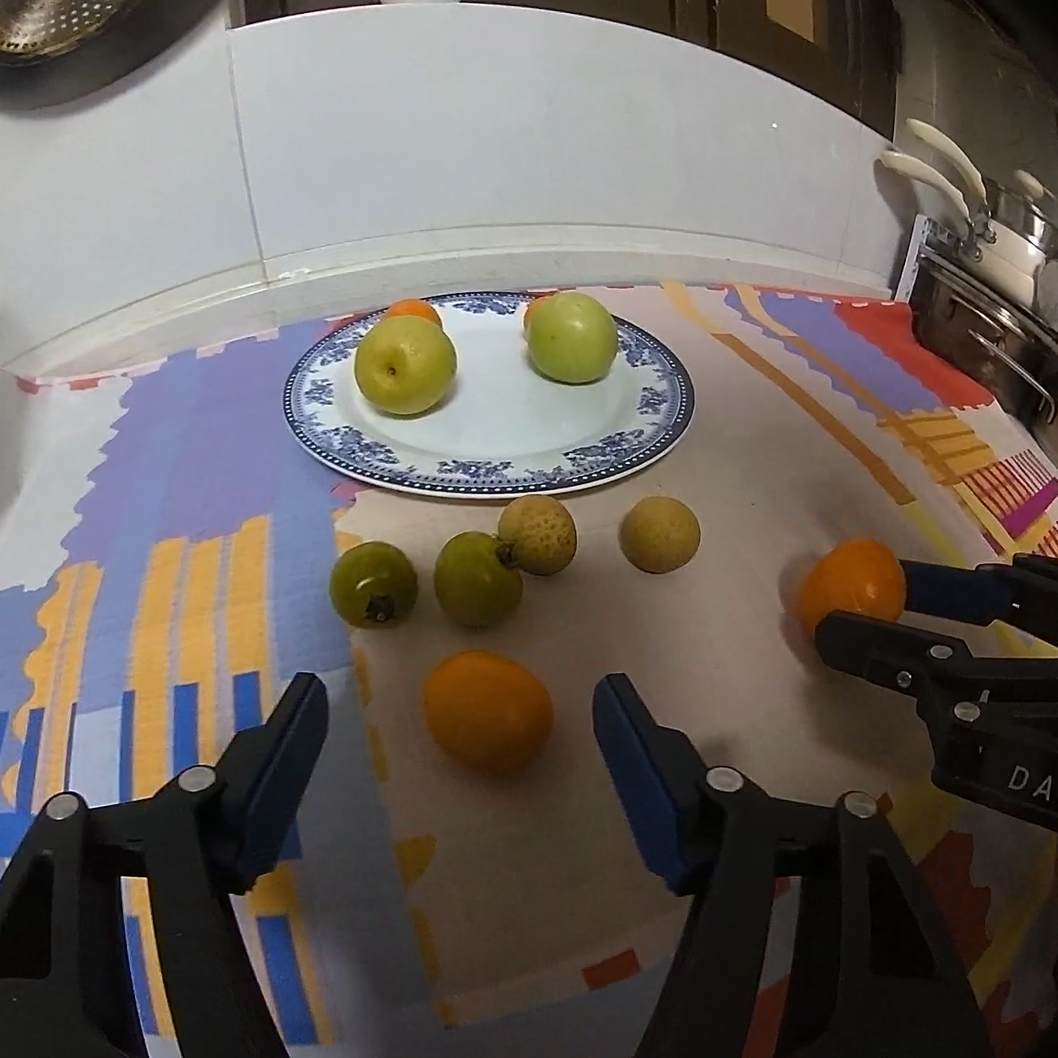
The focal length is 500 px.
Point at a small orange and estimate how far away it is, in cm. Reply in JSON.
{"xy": [486, 706], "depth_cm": 11.6}
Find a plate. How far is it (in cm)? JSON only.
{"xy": [513, 431], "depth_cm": 22.7}
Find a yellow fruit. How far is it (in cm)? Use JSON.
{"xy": [662, 531], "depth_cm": 16.0}
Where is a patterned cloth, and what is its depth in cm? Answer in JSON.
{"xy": [137, 545], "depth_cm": 19.3}
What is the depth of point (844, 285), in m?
0.381
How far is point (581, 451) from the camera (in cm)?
20.5
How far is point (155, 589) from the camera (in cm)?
17.5
